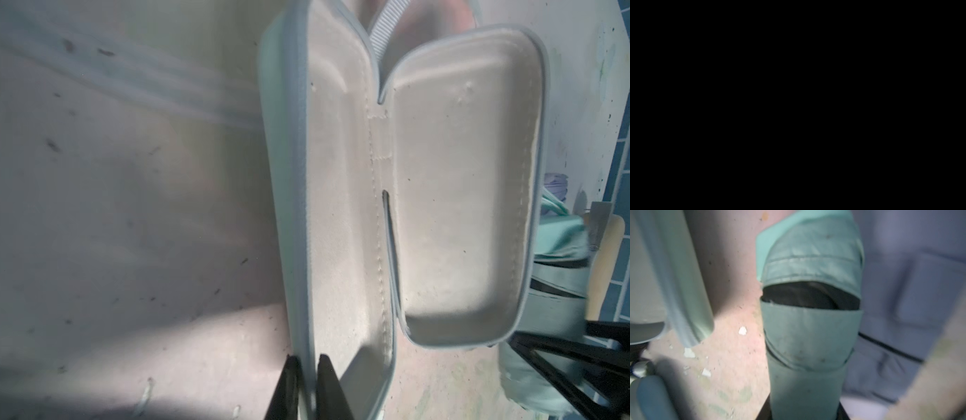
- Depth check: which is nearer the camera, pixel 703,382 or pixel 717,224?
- pixel 717,224
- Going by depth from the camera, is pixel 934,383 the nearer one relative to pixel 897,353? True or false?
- false
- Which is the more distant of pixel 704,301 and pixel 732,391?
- pixel 732,391
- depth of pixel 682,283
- 93 mm
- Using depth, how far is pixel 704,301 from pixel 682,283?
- 20 mm
